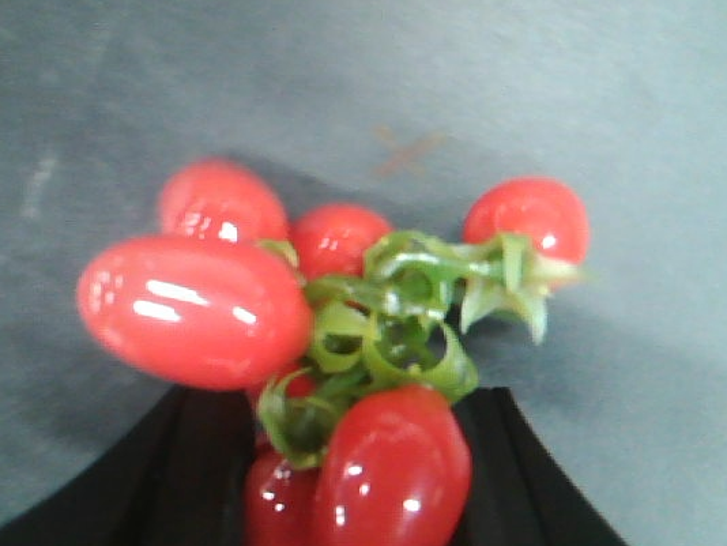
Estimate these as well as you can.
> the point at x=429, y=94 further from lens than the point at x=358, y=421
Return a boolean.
true
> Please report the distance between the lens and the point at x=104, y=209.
6.4 inches
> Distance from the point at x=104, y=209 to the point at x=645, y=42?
5.1 inches
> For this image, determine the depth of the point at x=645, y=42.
5.8 inches
